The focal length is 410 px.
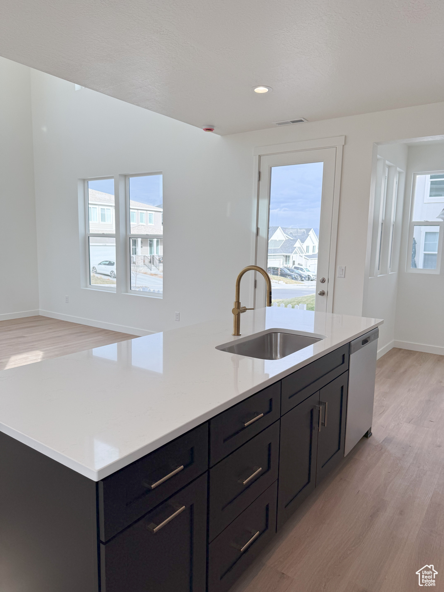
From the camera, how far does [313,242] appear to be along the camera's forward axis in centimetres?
421

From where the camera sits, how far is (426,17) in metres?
2.16

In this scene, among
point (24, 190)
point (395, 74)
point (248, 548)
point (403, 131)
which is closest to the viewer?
point (248, 548)

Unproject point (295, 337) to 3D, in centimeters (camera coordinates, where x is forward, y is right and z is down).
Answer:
(232, 42, 24)

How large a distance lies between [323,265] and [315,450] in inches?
96.9

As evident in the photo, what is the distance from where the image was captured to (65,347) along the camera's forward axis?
507cm

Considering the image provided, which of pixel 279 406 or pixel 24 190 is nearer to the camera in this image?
pixel 279 406

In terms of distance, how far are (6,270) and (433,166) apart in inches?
248

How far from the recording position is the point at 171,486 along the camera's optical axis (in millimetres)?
1134

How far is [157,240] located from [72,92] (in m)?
2.66

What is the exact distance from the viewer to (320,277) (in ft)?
13.8

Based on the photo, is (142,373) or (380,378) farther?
(380,378)

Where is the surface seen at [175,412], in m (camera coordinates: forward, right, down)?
(1.21, -0.14, 0.35)

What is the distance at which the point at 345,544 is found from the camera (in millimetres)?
1869

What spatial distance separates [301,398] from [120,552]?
3.40ft

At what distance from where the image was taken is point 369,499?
7.28 feet

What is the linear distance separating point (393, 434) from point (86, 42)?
3355 millimetres

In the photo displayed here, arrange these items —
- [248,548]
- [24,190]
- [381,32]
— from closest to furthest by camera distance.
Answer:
[248,548], [381,32], [24,190]

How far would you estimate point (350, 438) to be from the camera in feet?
8.19

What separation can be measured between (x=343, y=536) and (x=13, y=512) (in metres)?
1.47

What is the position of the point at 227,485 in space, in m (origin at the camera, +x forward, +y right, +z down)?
(1.38, 0.02, 0.64)

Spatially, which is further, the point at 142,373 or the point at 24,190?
the point at 24,190

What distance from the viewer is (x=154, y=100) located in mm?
3531
